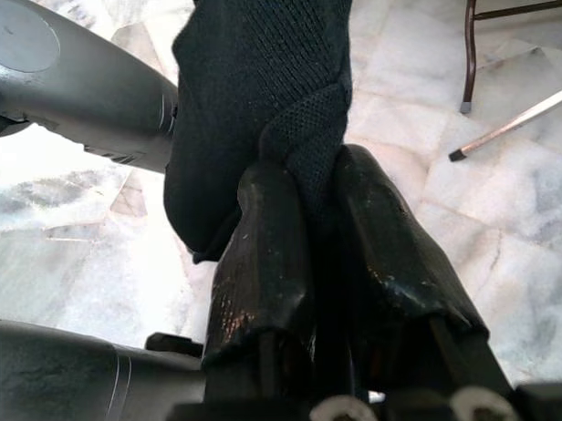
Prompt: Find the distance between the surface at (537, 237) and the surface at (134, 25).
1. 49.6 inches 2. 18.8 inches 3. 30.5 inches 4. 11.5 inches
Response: 1. 49.6 inches

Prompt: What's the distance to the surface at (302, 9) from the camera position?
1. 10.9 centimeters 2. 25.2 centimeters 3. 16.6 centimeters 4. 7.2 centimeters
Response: 4. 7.2 centimeters

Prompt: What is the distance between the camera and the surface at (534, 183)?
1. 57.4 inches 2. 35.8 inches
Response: 2. 35.8 inches

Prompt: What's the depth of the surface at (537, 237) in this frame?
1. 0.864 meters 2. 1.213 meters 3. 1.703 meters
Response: 1. 0.864 meters

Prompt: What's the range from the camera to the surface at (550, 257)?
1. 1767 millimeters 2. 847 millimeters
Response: 2. 847 millimeters

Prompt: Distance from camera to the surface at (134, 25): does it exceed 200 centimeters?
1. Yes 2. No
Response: 2. No

